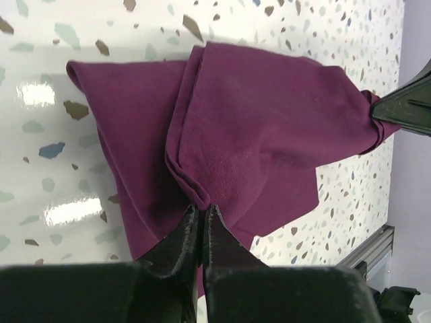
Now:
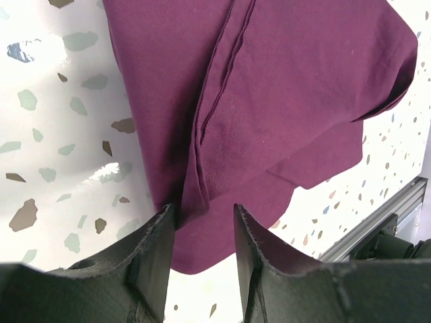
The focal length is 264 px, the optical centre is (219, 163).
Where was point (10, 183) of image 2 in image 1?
[27, 247]
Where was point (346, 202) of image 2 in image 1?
[313, 252]
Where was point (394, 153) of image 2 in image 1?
[357, 206]
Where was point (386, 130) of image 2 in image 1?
[347, 186]
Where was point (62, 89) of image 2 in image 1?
[74, 174]
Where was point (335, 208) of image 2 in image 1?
[302, 258]
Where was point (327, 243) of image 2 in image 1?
hidden
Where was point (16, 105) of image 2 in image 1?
[40, 189]
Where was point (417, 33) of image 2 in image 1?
hidden
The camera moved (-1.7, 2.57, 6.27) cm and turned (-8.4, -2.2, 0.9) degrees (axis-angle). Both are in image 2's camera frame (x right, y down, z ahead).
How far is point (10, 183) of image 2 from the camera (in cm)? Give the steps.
Same point in image 1: (27, 247)
Lens distortion: small
With the camera's turn undone = (27, 247) rotated by (8.4, 2.2, -0.9) degrees = (49, 207)
Shift in x = 49 − 10 = 39 px
Pixels from centre = 49 − 219 = -170 px
Depth = (focal length × move right − pixels from centre × move ahead) / shift = (264 × (-1.7) − (-170) × 6.27) / 39 = (-448.8 − (-1065.9)) / 39 = 617.1 / 39 = 15.8 cm
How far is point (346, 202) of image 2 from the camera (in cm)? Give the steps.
Same point in image 1: (313, 252)
Lens distortion: small
With the camera's turn undone = (313, 252) rotated by (8.4, 2.2, -0.9) degrees = (322, 210)
Shift in x = 322 − 346 = -24 px
Pixels from centre = 322 − 219 = 103 px
Depth = (focal length × move right − pixels from centre × move ahead) / shift = (264 × (-1.7) − 103 × 6.27) / (-24) = (-448.8 − 645.81) / (-24) = -1094.61 / (-24) = 45.6 cm
